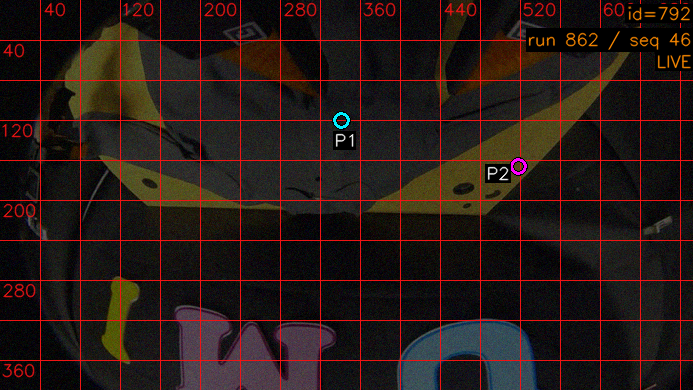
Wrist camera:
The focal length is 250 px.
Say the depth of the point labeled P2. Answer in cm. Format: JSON {"answer_cm": 45}
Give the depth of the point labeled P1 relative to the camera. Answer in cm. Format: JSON {"answer_cm": 36}
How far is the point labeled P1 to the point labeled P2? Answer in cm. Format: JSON {"answer_cm": 41}
